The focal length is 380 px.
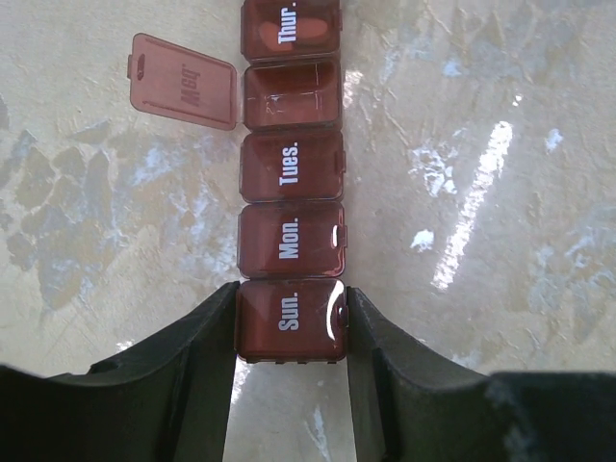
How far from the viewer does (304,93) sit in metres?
0.147

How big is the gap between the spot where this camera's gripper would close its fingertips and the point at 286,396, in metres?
0.058

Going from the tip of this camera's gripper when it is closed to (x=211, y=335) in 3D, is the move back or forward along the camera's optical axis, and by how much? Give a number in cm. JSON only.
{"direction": "back", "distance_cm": 5.1}

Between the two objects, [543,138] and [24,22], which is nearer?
[543,138]

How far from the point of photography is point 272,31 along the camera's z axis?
0.480ft

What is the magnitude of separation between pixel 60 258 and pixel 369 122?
0.166 meters

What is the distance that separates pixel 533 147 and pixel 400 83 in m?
0.064

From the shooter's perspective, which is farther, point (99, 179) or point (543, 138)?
point (99, 179)

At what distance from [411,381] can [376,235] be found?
113 mm

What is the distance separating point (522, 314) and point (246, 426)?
13.6cm

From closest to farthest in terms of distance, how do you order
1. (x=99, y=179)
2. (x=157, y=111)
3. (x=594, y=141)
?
(x=157, y=111) < (x=594, y=141) < (x=99, y=179)

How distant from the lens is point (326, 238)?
0.442 feet

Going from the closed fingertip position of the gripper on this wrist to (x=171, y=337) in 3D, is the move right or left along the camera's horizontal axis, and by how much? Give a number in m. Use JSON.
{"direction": "left", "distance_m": 0.026}

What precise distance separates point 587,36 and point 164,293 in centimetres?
22.2

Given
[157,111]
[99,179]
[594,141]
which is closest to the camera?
[157,111]

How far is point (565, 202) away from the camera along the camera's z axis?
0.160m

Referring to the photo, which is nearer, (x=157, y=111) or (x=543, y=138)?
(x=157, y=111)

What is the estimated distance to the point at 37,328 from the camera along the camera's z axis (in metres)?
0.189

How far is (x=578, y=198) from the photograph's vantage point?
0.160 m

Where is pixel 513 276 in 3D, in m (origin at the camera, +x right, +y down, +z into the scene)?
(0.087, 0.019, 0.163)

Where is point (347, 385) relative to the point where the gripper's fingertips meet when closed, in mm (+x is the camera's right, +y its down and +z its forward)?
(24, 45, 24)

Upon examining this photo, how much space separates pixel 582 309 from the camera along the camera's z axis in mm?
160

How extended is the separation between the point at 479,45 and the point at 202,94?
12.2cm

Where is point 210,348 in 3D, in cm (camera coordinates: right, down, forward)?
(-2.6, 2.9, 9.4)

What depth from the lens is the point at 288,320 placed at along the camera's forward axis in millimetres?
127

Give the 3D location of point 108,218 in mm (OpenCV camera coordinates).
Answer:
(-102, -7, 184)

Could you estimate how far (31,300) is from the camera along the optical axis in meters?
0.189
